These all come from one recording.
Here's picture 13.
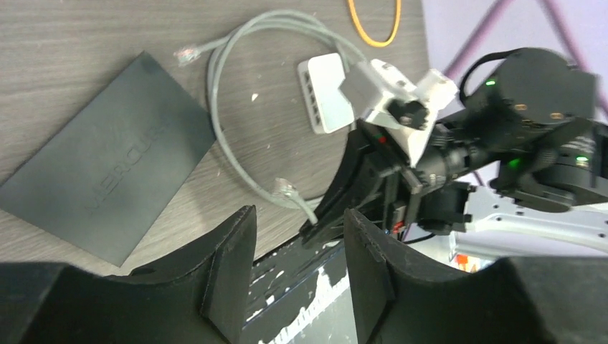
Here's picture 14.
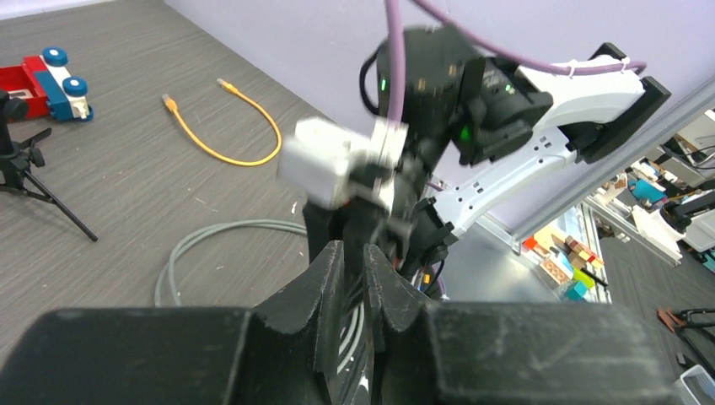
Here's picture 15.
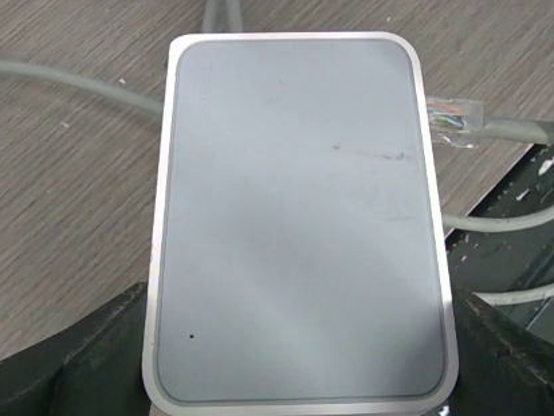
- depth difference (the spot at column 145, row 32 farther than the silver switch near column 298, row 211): 0.156 metres
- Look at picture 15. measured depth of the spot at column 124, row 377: 0.117 metres
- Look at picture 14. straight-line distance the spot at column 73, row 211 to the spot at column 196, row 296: 0.183 metres
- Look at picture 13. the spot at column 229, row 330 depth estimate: 0.095 metres
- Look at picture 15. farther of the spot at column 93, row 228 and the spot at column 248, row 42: the spot at column 93, row 228
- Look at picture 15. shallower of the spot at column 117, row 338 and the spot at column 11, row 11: the spot at column 117, row 338
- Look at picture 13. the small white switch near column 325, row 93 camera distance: 0.431 metres
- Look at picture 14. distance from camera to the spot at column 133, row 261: 0.444 metres
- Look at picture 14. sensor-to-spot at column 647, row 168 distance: 1.103 metres
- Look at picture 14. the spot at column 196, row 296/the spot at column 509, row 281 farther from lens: the spot at column 509, row 281
